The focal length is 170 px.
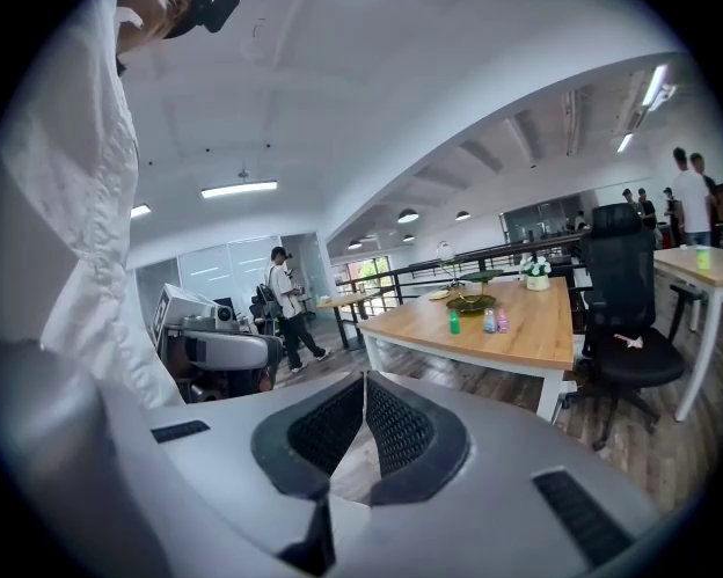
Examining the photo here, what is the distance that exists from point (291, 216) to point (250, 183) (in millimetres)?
1558

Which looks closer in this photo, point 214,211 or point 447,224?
point 214,211

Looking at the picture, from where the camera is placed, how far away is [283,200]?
3.66 m

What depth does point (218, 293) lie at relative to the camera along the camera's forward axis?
3.06m

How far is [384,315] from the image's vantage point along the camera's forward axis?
1.11 metres

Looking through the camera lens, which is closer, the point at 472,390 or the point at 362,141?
the point at 472,390

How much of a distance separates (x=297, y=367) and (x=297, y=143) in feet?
12.47

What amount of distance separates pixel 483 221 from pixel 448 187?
1669 mm

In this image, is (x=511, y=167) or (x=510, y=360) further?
(x=511, y=167)

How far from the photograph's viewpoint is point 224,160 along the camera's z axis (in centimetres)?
230.9

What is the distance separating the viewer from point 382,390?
0.09 meters

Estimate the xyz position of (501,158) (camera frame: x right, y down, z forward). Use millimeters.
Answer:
(3846, -3619, 3372)

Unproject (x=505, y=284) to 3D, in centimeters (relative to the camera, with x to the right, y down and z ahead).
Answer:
(100.0, -3.0, 101.5)

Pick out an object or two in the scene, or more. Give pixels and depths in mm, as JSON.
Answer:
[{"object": "dish stand", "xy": [470, 301], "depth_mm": 784}, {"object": "green bottle", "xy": [454, 323], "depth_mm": 601}]

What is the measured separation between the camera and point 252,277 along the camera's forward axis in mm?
3413

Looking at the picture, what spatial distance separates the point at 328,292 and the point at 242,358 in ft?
13.86

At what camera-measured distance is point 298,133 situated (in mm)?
2373

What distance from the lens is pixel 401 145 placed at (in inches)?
71.98
